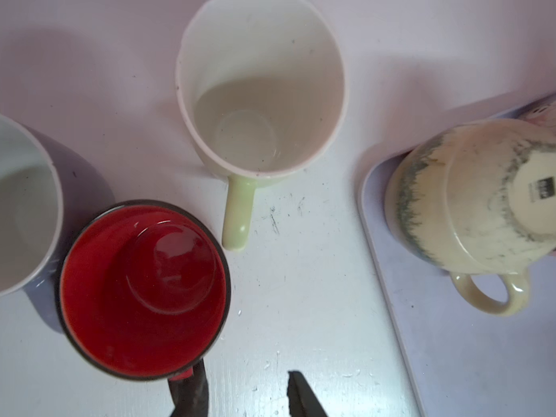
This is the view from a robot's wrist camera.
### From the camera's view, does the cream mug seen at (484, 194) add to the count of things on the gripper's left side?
no

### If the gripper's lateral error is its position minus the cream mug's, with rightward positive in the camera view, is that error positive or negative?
negative

